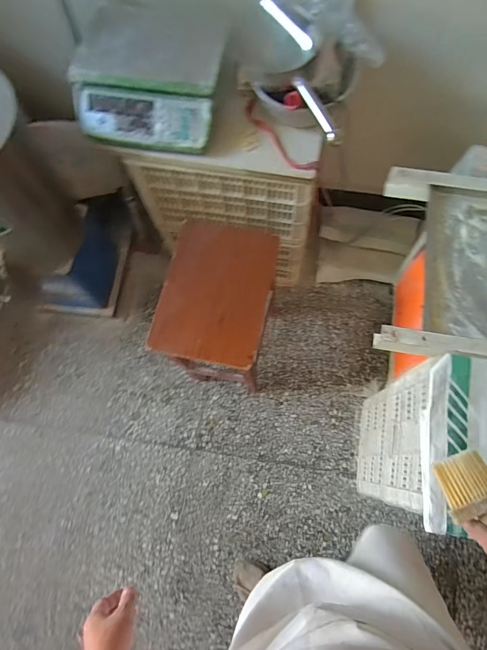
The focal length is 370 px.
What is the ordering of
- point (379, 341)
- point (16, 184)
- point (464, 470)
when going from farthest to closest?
point (16, 184)
point (379, 341)
point (464, 470)

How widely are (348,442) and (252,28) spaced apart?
1.21 meters

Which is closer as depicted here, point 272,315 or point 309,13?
point 309,13

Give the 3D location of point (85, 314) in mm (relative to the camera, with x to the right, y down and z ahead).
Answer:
(-587, -34, 1429)

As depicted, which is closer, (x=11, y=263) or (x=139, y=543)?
(x=11, y=263)

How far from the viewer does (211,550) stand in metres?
1.15

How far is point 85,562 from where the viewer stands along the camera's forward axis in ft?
3.85

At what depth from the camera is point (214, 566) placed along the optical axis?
113.7 cm

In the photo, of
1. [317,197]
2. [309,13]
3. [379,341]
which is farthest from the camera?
[317,197]

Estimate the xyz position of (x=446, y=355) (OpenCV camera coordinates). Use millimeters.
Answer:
(412, 64, 719)

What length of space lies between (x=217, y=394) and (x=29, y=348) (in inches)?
29.36

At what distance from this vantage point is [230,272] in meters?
0.92

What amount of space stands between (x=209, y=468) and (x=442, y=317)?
876mm

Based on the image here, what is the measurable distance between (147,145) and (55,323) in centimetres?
83.1

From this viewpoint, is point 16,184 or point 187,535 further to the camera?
point 187,535

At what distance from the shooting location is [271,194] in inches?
39.92

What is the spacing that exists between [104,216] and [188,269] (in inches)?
24.40

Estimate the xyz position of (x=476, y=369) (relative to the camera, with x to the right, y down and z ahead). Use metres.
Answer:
(0.471, 0.091, 0.710)

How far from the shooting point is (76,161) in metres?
1.26

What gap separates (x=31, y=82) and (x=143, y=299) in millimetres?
902

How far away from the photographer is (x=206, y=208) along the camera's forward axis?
1.13 m

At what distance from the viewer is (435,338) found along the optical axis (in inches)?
29.09

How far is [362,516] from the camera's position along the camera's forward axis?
3.816 ft
